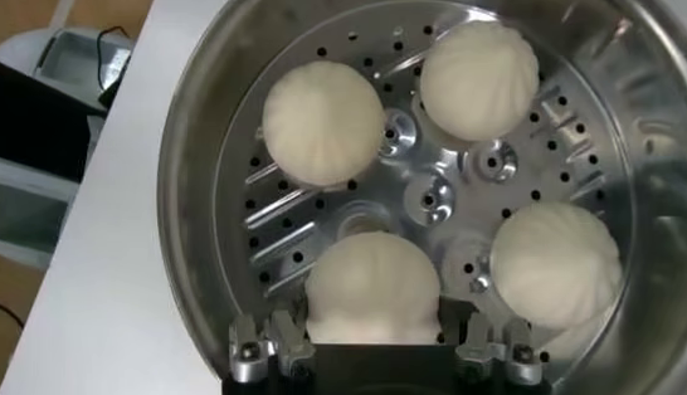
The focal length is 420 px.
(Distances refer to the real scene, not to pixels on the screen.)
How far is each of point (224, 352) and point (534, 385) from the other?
0.139m

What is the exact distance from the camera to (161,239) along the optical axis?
0.640 ft

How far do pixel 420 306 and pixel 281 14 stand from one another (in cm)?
18.6

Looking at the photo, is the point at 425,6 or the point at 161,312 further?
the point at 161,312

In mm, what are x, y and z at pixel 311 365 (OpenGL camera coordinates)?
(-12, -61, -149)

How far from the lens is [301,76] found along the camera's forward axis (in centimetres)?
24.1

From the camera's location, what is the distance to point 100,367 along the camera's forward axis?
15.51 inches

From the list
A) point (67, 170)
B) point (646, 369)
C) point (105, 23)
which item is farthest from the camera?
point (105, 23)

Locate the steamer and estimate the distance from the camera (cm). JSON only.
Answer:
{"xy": [199, 139], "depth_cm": 22.8}

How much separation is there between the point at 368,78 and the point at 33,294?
1.336 meters

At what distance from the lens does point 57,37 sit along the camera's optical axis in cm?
100.7

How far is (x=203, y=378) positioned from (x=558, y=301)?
322 mm

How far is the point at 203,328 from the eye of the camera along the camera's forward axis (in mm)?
193

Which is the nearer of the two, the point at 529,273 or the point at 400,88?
the point at 529,273

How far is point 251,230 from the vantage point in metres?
0.269

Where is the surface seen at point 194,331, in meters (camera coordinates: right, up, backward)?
(-0.069, -0.062, -0.192)

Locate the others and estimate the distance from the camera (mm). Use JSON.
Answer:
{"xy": [320, 122], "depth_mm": 236}

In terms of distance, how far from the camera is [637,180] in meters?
0.265

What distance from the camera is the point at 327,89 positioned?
23.8 cm
